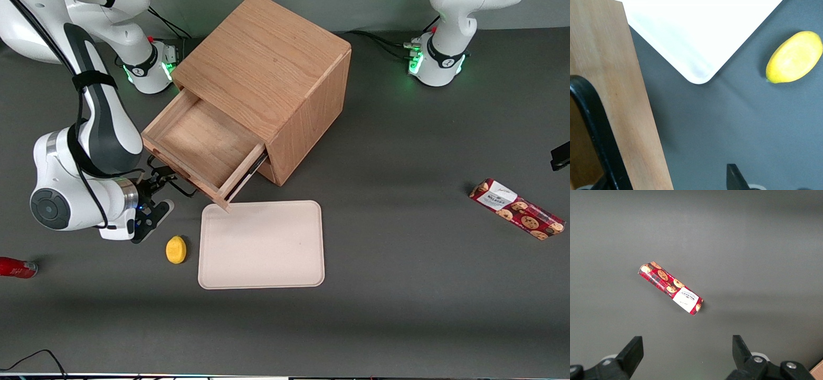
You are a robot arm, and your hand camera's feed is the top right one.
Please determine how far apart the pale tray seen at <690, 38> and the handle seen at <594, 129> are. No need to be exact. Write numbers in words.
=> twenty-eight centimetres
For my lab report, what is the width of the yellow lemon seen at <795, 57>? No need to be exact. Write numbers in words.
=> six centimetres
